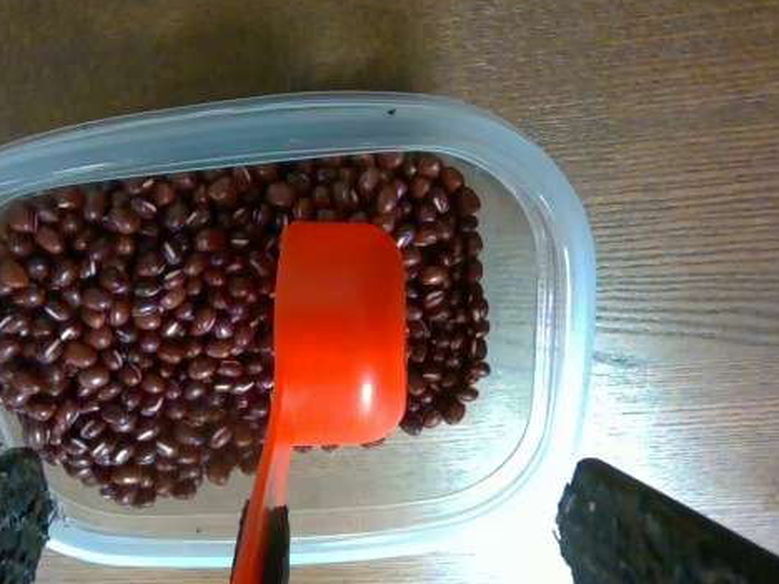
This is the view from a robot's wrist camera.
To get the tool pointing straight at the orange scoop at (340, 278), which way do I go and by how much? Round it.
Right by 0.01 m, up by 0.02 m.

Determine the axial distance between the fingertips and the orange scoop at (340, 278). Round it.
Roughly 0.04 m.

